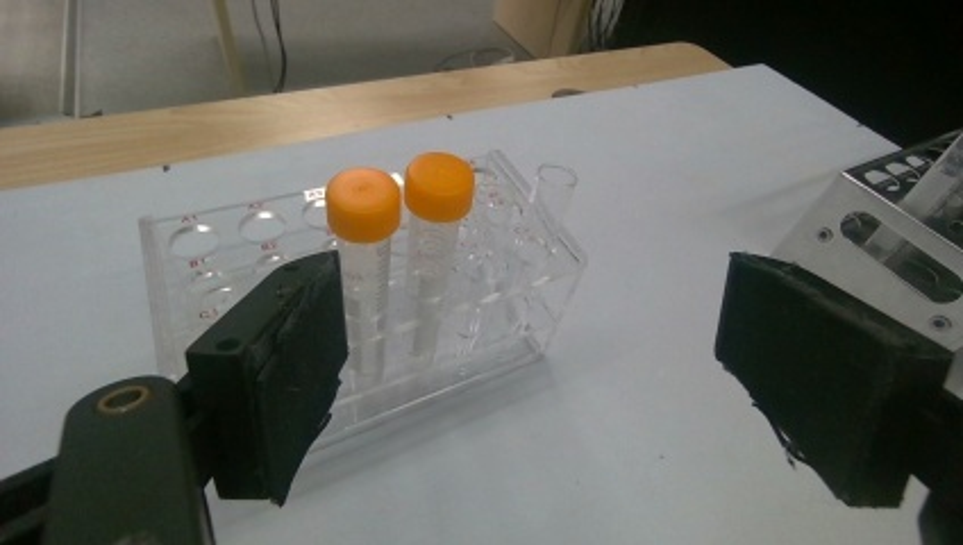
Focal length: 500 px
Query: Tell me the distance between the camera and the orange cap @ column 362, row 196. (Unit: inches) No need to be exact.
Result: 5 inches
